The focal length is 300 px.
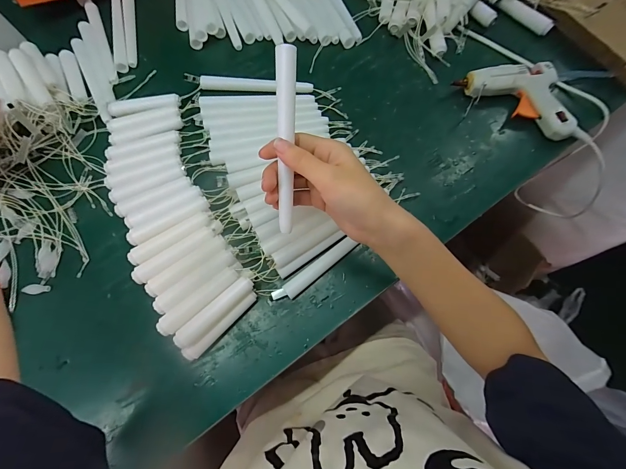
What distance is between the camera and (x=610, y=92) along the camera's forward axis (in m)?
0.401

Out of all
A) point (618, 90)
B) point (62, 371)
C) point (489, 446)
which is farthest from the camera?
point (618, 90)

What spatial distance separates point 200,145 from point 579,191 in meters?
0.763

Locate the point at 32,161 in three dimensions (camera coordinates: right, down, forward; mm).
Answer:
(-353, -91, 376)

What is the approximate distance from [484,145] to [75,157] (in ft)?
1.714

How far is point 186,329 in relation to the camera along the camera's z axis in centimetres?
28.9

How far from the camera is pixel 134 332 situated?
326 mm

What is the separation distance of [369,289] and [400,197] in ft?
0.375

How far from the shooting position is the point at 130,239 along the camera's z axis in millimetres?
320

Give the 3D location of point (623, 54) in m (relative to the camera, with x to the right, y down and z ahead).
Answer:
(0.401, -0.232, 0.386)

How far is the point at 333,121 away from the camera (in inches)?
15.13

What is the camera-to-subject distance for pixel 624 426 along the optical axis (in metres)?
0.527

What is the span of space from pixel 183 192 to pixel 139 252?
83mm

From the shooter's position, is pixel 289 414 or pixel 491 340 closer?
pixel 491 340

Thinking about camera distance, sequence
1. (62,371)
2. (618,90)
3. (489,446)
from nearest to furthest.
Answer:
(489,446) → (62,371) → (618,90)

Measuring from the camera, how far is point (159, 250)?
317 millimetres

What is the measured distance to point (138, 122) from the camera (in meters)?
0.385

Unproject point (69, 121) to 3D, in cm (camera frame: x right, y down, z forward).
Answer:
(-31.6, -14.6, 38.8)

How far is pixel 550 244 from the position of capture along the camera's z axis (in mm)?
859

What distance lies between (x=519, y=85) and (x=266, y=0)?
36.9 cm

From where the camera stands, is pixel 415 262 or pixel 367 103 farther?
pixel 367 103

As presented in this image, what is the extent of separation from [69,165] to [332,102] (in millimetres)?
349

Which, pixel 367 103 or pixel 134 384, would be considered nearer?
pixel 134 384
